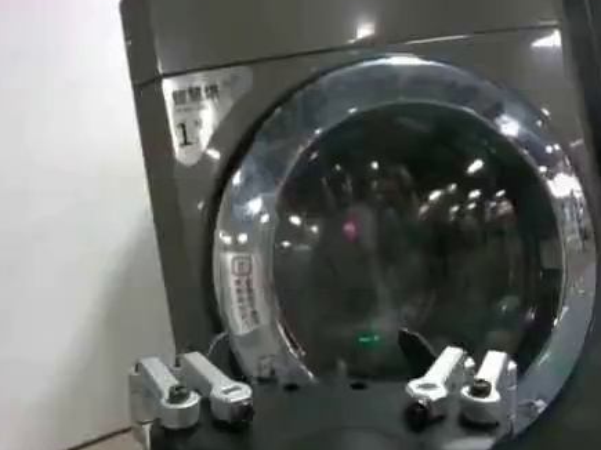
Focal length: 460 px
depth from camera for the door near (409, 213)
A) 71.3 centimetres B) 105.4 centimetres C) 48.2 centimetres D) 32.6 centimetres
A

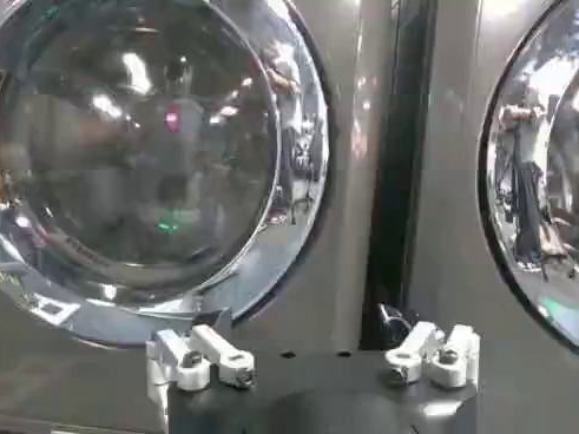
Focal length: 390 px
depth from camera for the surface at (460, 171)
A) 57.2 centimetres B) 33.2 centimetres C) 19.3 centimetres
A

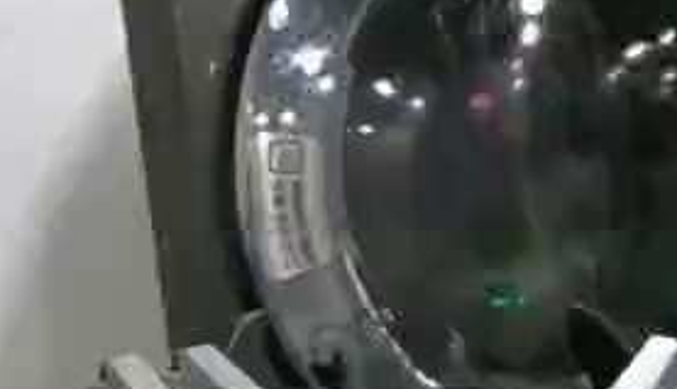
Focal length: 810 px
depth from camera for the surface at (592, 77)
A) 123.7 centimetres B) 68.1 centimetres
B

